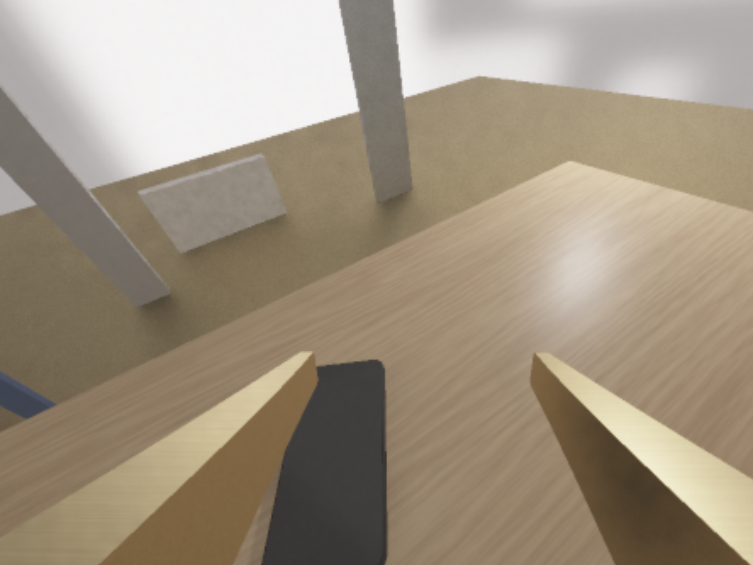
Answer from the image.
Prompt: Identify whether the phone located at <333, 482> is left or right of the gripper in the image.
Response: left

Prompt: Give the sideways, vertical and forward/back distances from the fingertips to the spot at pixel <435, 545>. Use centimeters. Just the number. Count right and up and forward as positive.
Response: +0.8, -12.7, +1.5

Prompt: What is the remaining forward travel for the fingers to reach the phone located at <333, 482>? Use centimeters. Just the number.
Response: 4.4

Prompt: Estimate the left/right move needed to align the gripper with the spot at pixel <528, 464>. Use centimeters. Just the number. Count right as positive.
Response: +7.2

